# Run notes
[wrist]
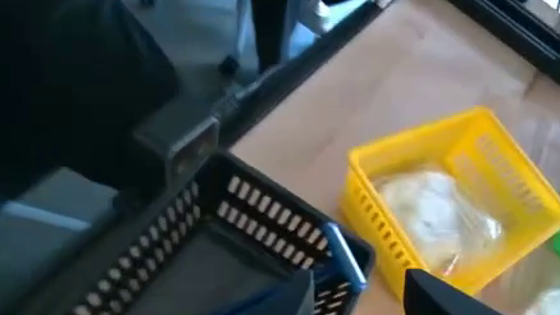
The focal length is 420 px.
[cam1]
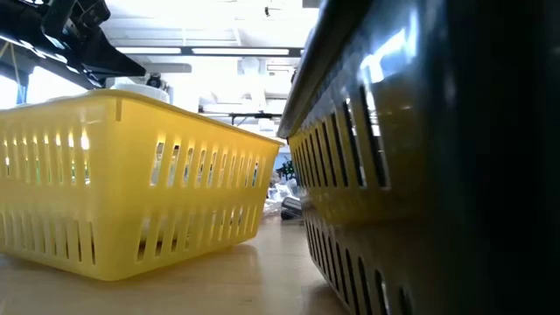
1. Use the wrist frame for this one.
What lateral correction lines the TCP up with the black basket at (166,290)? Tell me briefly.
Roughly 10.3 cm left.
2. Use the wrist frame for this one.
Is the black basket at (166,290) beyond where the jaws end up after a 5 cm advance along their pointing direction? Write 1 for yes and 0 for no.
1
